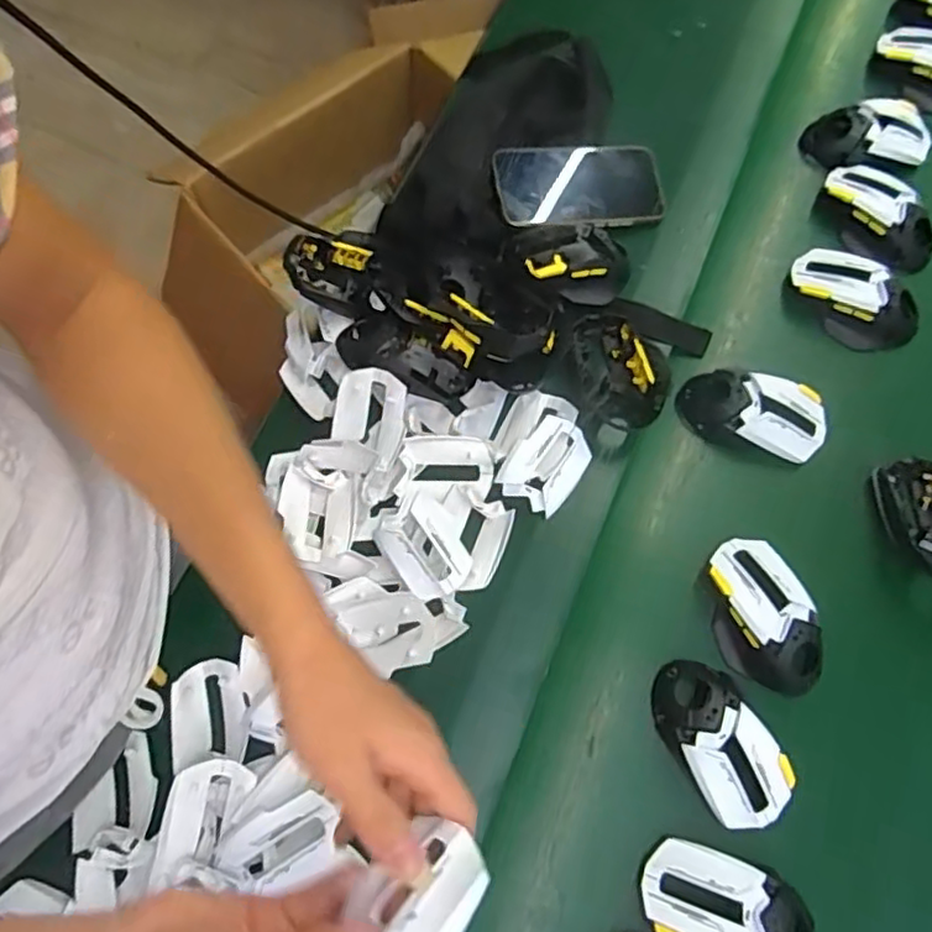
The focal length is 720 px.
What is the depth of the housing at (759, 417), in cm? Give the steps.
Edges: (677, 392), (827, 432)
Physical size ≈ 13.3 cm
Apparent size = √((827 − 677)² + (432 − 392)²) = 155 px
Depth = focal length × physical size / apparent size = 720 × 13.3 / 155 = 61.8 cm
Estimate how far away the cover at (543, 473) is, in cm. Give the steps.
Edges: (565, 418), (509, 498)
Physical size ≈ 8.0 cm
Apparent size = √((565 − 509)² + (498 − 418)²) = 98 px
Depth = focal length × physical size / apparent size = 720 × 8.0 / 98 = 58.8 cm
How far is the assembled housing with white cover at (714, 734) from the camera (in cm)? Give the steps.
Edges: (667, 663), (776, 822)
Physical size ≈ 14.1 cm
Apparent size = √((776 − 667)² + (822 − 663)²) = 193 px
Depth = focal length × physical size / apparent size = 720 × 14.1 / 193 = 52.6 cm
